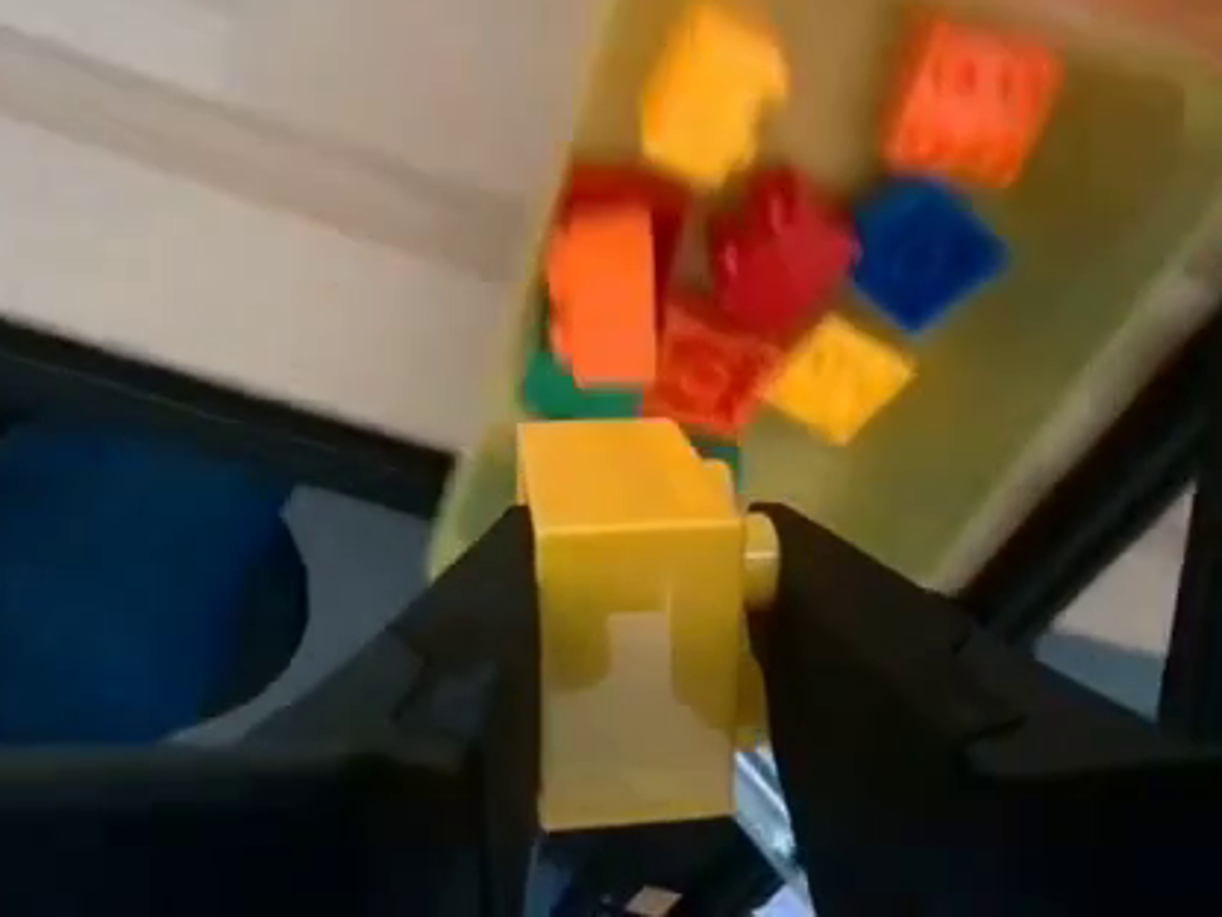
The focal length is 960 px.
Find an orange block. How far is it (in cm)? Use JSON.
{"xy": [962, 127], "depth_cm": 22.2}
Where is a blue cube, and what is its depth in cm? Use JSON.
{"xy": [935, 254], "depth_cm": 24.3}
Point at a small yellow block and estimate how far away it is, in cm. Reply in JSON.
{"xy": [844, 374], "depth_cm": 26.6}
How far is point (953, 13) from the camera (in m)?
0.216
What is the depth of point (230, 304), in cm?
28.4
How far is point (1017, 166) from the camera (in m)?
0.226
